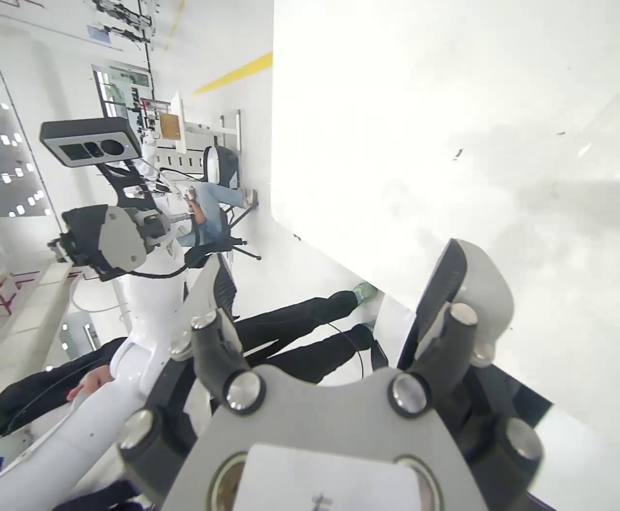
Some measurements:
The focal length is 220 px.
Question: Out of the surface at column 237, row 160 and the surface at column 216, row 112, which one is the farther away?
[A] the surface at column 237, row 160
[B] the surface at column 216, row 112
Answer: B

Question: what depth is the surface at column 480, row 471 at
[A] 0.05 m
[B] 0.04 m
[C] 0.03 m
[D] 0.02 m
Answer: A

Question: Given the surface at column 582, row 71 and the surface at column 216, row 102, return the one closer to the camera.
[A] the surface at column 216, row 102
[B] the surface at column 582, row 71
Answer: B

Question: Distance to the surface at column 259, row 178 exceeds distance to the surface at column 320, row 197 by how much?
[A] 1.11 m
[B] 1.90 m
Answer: B

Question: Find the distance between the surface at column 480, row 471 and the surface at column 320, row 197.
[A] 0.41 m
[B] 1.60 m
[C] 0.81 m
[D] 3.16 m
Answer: A

